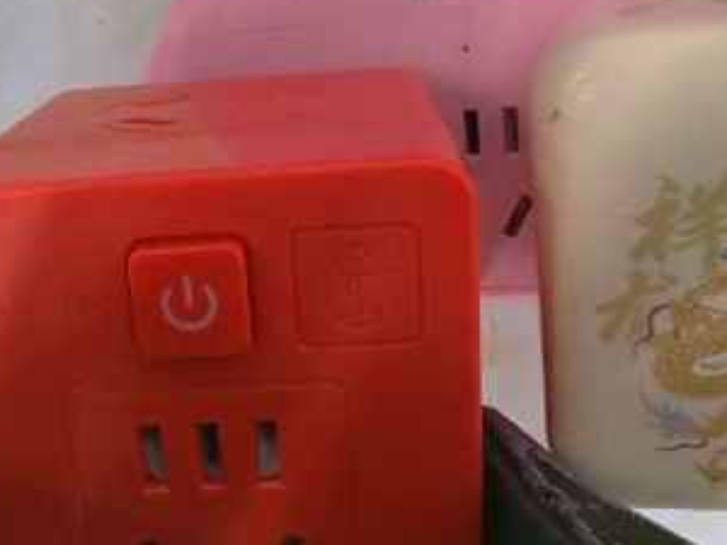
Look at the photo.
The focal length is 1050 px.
Estimate the camera's range to pixel (250, 289). (Unit: millimeters) Leave out the unit.
107
Pixel (517, 163) — depth? (Unit: millimeters) Leave out the unit.
175
Let me know the depth of pixel (592, 444). (Unit: millimeters) Leave out the unit.
124
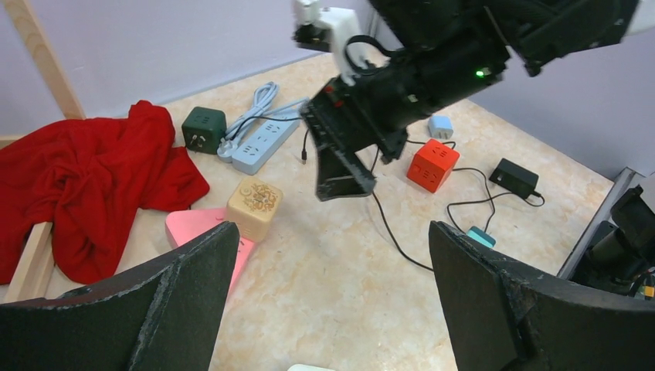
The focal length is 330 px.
Estimate the camera's range to pixel (334, 207). (Unit: millimeters) Leave out the unit.
535
Pixel (169, 93) — depth? (Unit: millimeters) Leave out the unit.
692
Let me know the depth of pixel (514, 175). (Unit: millimeters) Leave out the unit.
595
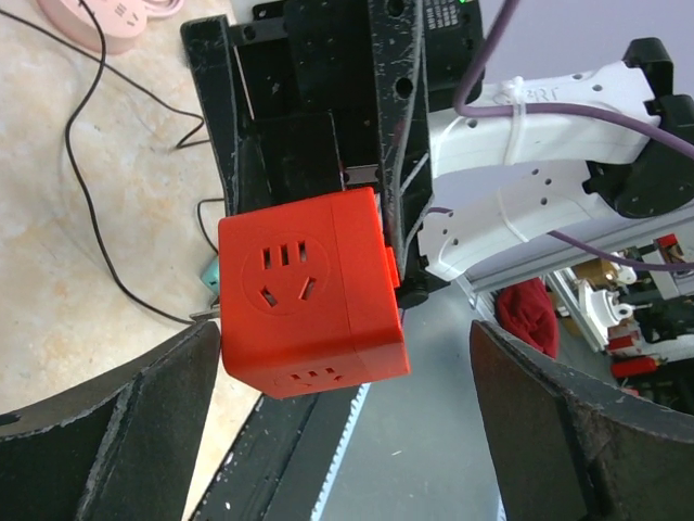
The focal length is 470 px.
Estimate the camera's range to pixel (36, 75). (Unit: millimeters) Leave out the unit.
424
Pixel (4, 208) — depth? (Unit: millimeters) Leave out the unit.
367
Let me know the depth of pixel (682, 115). (Unit: millimeters) Leave out the unit.
331
